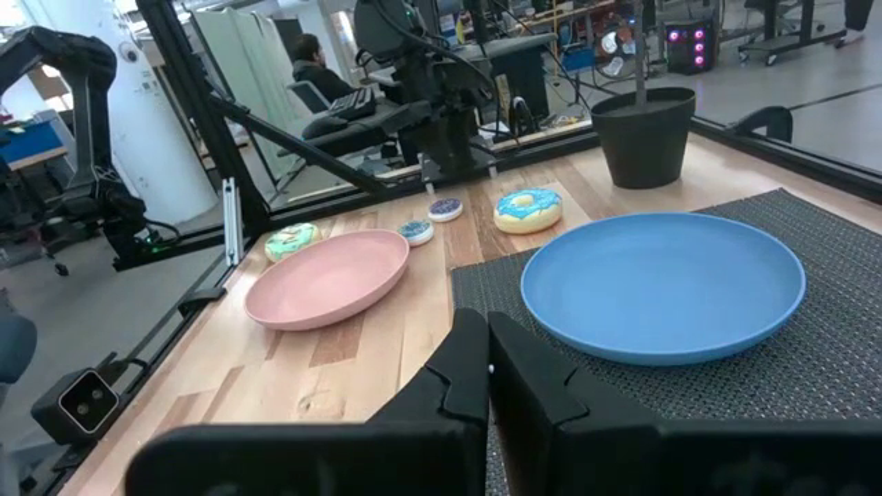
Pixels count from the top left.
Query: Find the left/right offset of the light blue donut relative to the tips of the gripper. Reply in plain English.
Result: Maybe 108 millimeters to the right.
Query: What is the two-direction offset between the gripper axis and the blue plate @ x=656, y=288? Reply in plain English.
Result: The in-plane displacement from the gripper axis to the blue plate @ x=656, y=288 amounts to 160 millimeters to the right and 97 millimeters down.
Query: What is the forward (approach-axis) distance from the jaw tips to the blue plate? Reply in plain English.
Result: Approx. 233 millimeters.
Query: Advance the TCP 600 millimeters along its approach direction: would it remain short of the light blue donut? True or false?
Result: false
